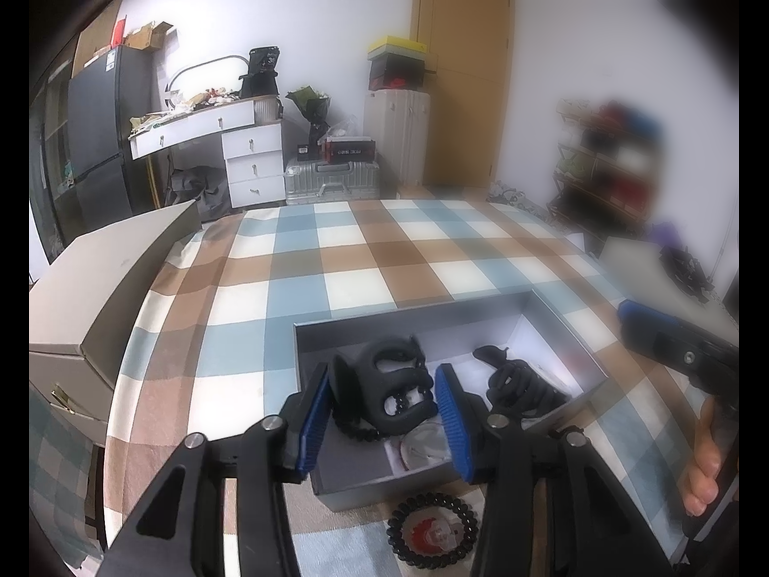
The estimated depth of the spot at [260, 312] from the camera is 25.0 centimetres.
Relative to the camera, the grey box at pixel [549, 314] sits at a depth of 18.1 centimetres.
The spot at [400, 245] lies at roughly 37.0 centimetres from the camera.
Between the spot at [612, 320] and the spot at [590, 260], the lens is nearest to the spot at [612, 320].
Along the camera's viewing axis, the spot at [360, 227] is 40.9 centimetres out.
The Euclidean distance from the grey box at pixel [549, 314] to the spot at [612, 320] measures 20.6 centimetres.
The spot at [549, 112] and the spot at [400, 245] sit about 201.8 centimetres from each other.
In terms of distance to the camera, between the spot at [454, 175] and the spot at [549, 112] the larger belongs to the spot at [454, 175].
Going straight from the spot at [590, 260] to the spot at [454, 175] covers 194.9 centimetres.
